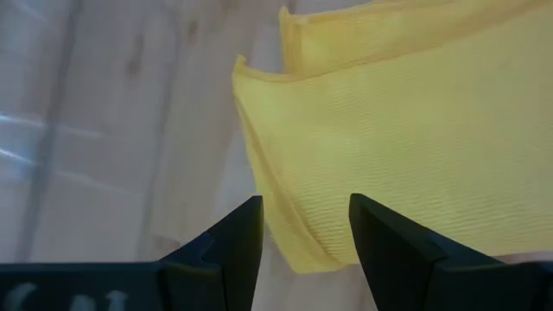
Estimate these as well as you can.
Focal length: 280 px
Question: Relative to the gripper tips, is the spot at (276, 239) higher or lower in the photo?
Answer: lower

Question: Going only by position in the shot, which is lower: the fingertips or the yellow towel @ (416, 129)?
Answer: the fingertips

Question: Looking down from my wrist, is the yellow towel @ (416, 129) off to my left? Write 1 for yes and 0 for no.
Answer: 0

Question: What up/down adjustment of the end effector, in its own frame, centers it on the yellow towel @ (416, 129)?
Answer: 20 millimetres up

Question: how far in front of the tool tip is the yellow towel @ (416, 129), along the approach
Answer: 44 millimetres

